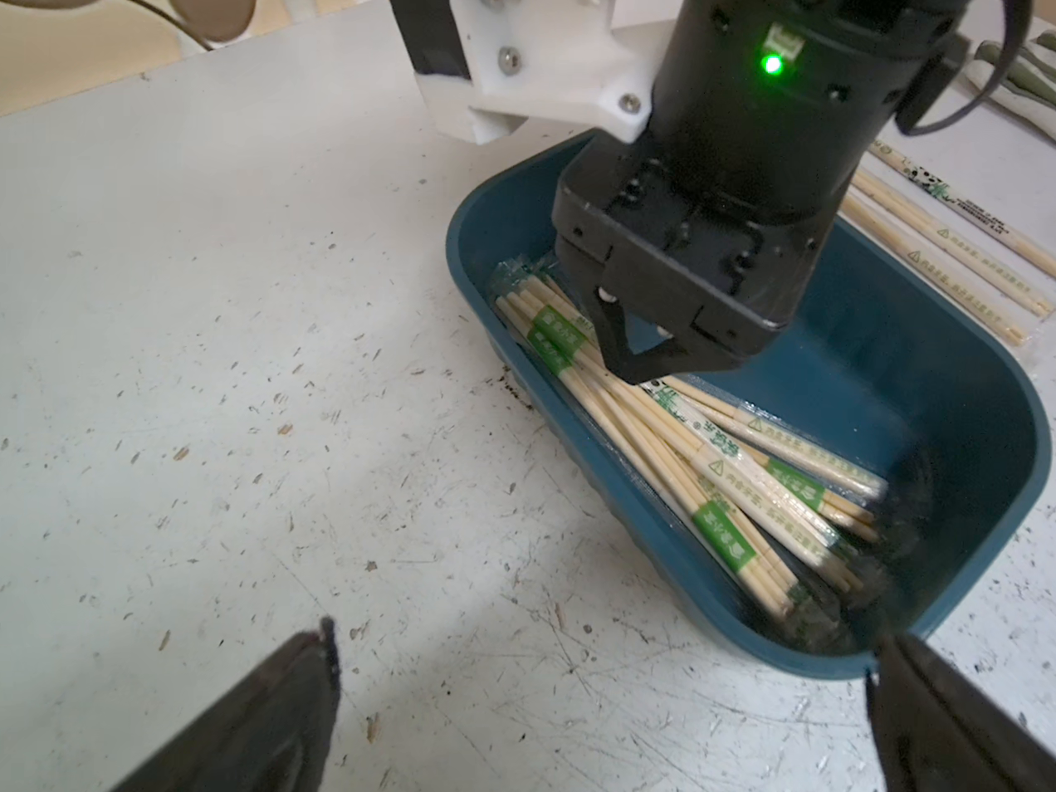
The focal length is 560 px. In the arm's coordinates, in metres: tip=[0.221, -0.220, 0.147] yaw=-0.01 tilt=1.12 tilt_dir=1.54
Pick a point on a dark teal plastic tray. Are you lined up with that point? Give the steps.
Dark teal plastic tray: at (882, 374)
Spot straight below the gripper: (590, 733)
Offset right in the image ≈ 0.140 m
Offset up in the image ≈ 0.136 m
Image right, in the arm's axes = (cos(yaw), sin(yaw)) = (cos(-0.01), sin(-0.01)) = (1.000, -0.010)
Image up, in the arm's axes = (-sin(yaw), cos(yaw)) = (0.010, 1.000)
Move = offset right × image right + offset up × image up = 0.140 × (1.000, -0.010) + 0.136 × (0.010, 1.000) = (0.141, 0.135) m
Target = tip + move = (0.221, -0.220) + (0.141, 0.135) = (0.362, -0.085) m
Distance to move = √(0.141² + 0.135²) = 0.195 m
Lined up (within 0.02 m)? 0.195 ≥ 0.02, so no
